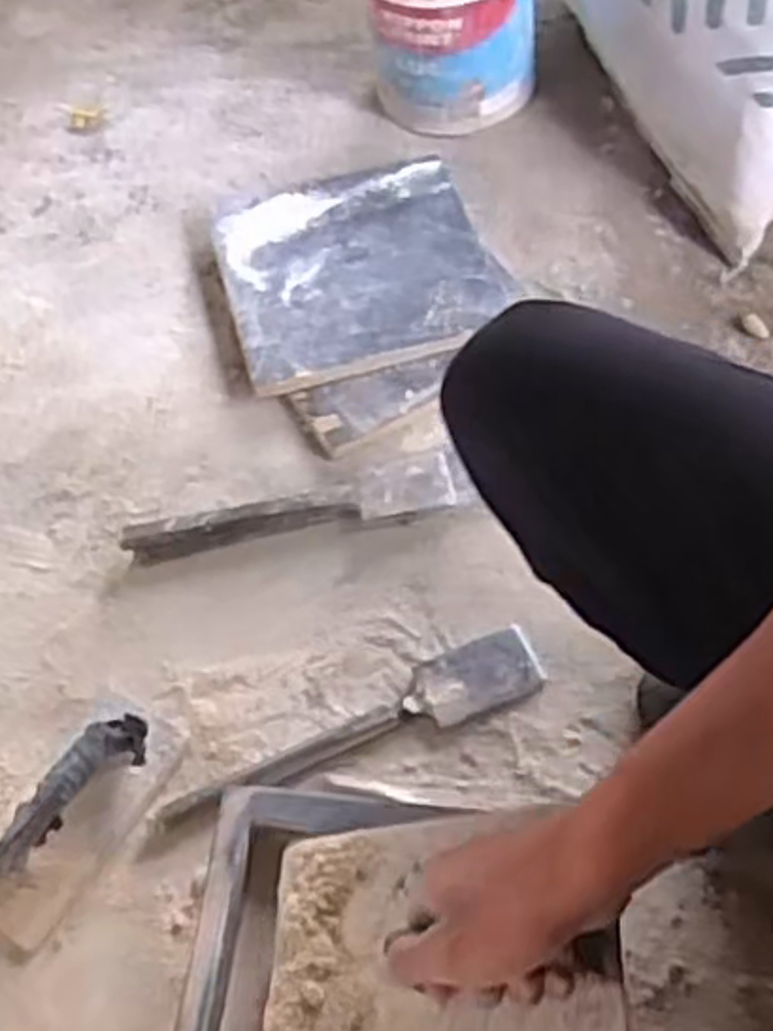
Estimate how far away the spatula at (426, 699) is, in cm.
84.6
